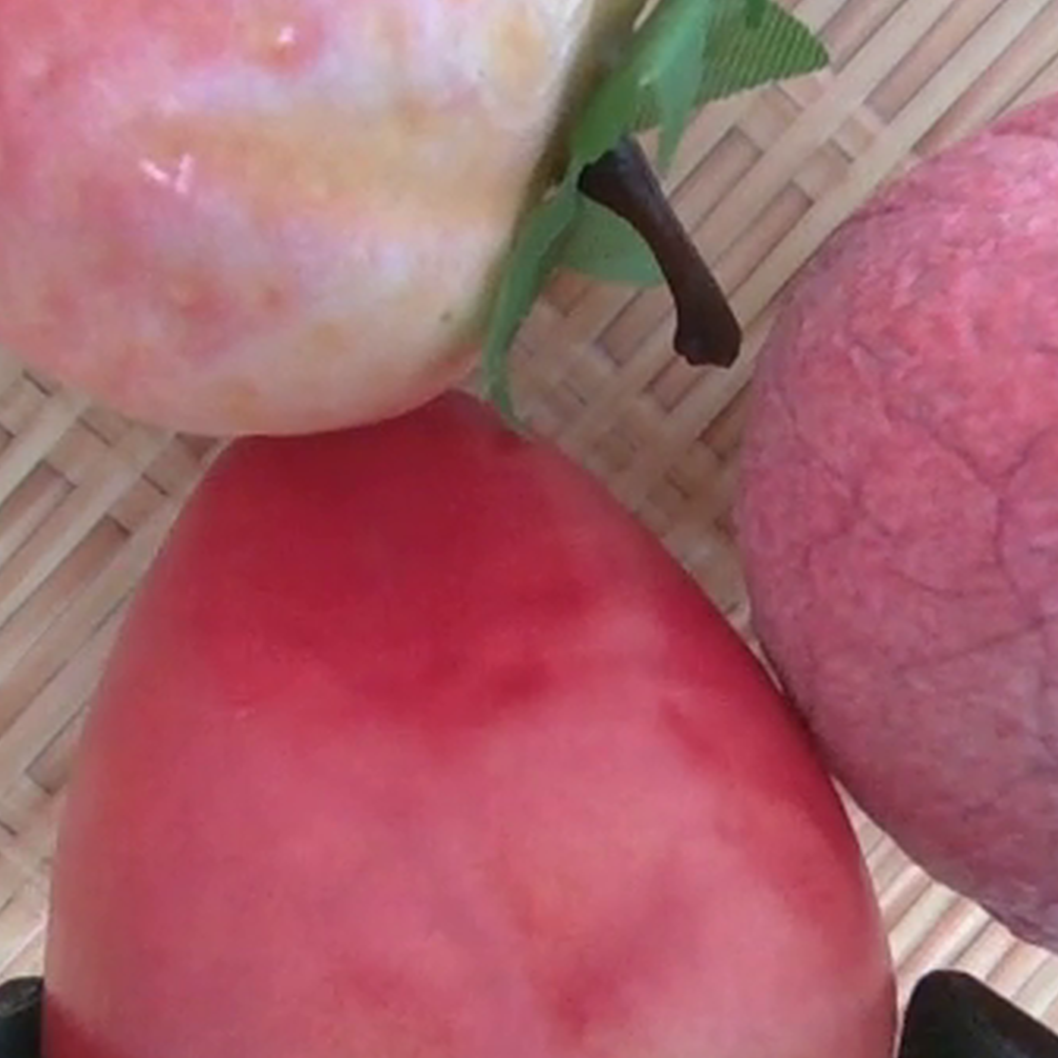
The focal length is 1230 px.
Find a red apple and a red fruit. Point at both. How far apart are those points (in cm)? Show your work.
Red apple: at (206, 130), depth ≈ 6.4 cm
Red fruit: at (470, 984), depth ≈ 7.1 cm
Difference in the image plane ≈ 4.9 cm
Depth difference = 7.1 - 6.4 = 0.7 cm
Total distance = √(difference in the image plane² + depth difference²) = √(4.9² + 0.7²) = 4.9 cm
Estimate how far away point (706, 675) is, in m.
0.084
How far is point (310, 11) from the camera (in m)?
0.062
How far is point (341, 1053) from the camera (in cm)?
7.0
